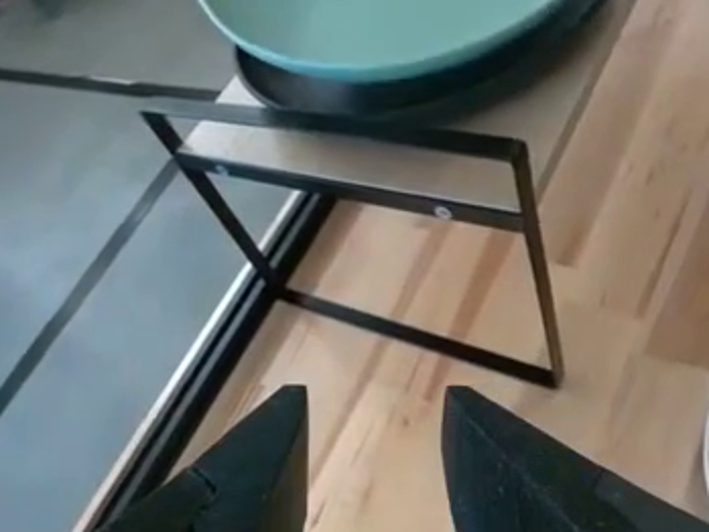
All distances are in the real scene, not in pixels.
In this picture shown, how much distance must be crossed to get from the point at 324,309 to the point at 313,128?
0.615ft

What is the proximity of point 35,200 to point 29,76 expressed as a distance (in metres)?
0.911

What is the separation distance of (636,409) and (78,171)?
7.511 ft

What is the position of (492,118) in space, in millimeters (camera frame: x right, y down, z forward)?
(59, -63, 289)

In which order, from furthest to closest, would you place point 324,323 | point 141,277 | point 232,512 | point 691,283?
point 141,277 → point 324,323 → point 691,283 → point 232,512

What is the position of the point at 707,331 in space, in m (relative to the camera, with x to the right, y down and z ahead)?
(0.189, 0.036, 0.359)

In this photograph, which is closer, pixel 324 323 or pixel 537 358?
pixel 537 358

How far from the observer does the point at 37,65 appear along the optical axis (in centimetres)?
288.5

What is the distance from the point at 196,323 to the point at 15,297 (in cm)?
74.5

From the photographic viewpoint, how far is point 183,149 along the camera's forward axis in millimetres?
357

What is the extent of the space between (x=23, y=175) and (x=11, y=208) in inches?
6.21

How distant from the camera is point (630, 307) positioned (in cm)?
38.2

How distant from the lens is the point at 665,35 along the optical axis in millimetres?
501

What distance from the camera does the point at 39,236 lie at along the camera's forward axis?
2.144m

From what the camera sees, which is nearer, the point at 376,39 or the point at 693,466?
the point at 376,39

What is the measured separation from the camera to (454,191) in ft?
0.893

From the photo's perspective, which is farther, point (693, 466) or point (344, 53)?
point (693, 466)

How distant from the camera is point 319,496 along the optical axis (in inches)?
14.71

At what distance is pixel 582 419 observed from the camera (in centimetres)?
35.3

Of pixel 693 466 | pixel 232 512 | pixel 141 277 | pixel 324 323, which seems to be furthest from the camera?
pixel 141 277

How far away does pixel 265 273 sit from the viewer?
17.92 inches

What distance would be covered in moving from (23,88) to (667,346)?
304.0 cm

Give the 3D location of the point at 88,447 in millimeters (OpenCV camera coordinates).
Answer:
(-650, 443, 1548)
